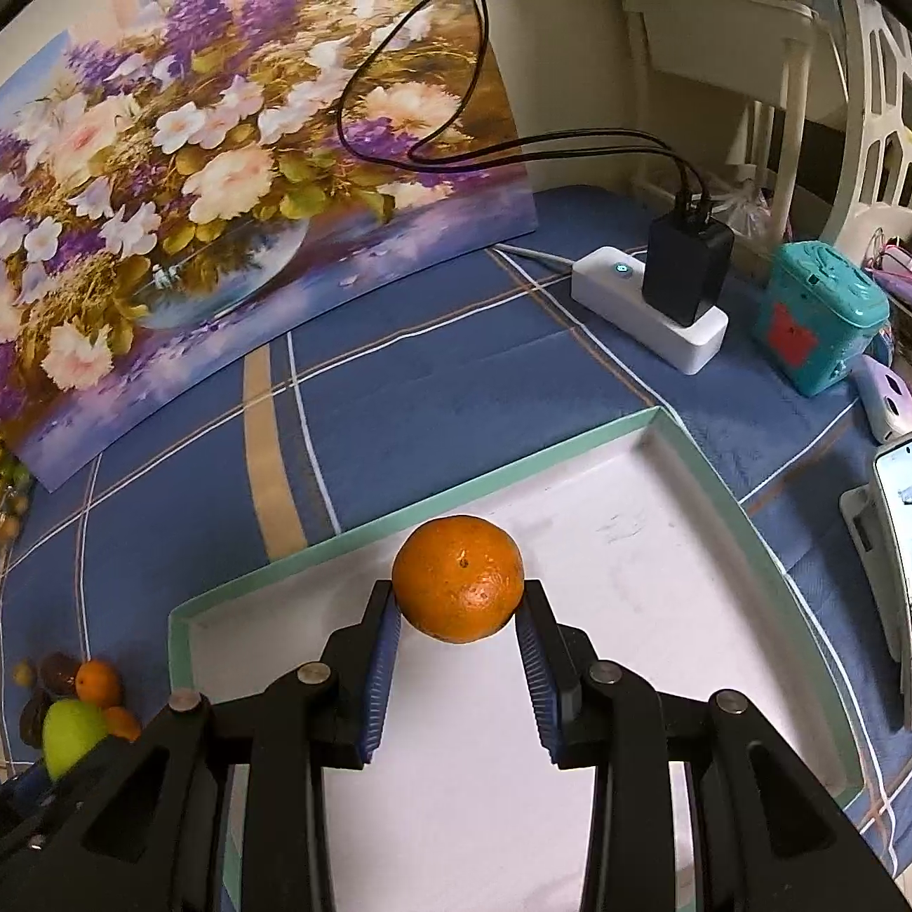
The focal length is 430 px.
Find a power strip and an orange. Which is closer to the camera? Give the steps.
Power strip: pixel (609, 276), depth ≈ 26.0 cm
Orange: pixel (457, 571), depth ≈ 10.4 cm
Compare the depths: 10.4 < 26.0
Answer: orange
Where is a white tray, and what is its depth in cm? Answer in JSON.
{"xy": [640, 546], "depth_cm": 19.5}
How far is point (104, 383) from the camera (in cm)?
28.7
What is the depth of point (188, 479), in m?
0.270
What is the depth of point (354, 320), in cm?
32.2
